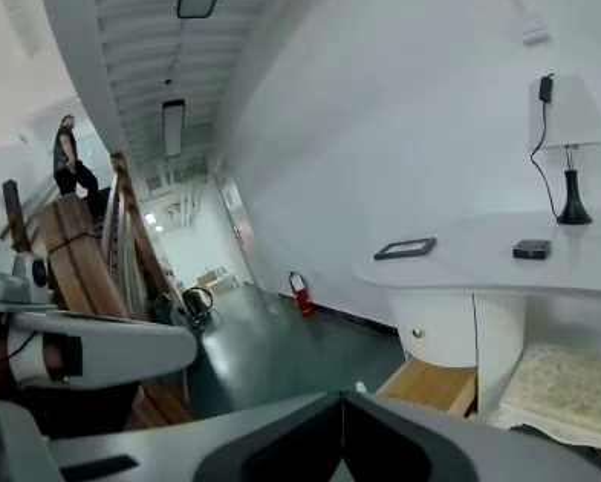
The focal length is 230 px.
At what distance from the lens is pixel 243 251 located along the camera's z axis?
13.257 feet

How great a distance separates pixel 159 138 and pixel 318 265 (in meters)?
2.94

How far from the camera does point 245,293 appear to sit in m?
4.24

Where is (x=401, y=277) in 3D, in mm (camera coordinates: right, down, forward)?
(209, 73, 445)

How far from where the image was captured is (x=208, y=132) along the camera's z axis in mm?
3472

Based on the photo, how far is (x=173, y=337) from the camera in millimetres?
121

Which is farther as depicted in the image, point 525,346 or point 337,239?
point 337,239

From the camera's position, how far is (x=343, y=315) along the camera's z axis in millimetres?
1887

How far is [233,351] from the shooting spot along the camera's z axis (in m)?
2.16

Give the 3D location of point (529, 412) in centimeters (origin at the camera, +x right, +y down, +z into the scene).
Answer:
(50.6, 37.4, 26.7)

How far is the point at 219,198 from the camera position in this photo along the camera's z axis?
4.27 m

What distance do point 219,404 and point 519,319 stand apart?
6.030 feet

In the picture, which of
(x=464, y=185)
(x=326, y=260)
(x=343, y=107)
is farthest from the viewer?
(x=326, y=260)

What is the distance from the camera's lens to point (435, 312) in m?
0.44

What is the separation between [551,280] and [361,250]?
1190 millimetres

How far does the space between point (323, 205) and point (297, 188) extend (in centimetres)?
33.2

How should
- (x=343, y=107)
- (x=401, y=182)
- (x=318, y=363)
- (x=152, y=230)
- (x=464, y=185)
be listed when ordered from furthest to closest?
(x=152, y=230)
(x=318, y=363)
(x=343, y=107)
(x=401, y=182)
(x=464, y=185)

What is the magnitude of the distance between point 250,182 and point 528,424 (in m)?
2.89

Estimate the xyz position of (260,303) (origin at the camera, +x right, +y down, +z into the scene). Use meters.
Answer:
(-0.590, 0.887, 3.278)

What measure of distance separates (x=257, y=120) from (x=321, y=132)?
959 millimetres

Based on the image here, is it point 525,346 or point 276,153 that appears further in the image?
point 276,153

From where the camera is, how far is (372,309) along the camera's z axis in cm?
149.8
